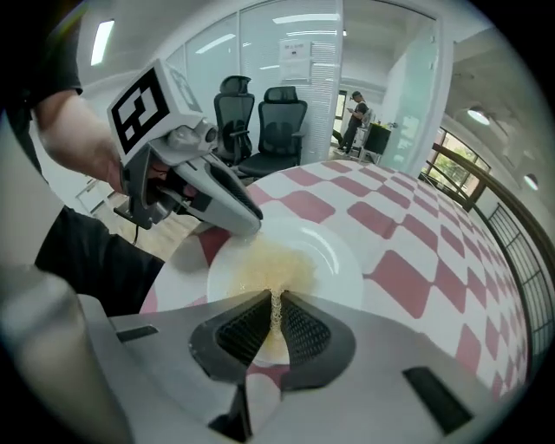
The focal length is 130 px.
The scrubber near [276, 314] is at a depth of 0.102 meters.
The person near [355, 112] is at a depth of 2.086 meters.
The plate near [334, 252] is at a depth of 0.141 meters.
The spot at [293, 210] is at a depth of 0.206 meters.
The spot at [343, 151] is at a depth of 2.865 meters.
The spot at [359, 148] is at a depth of 2.685 meters.
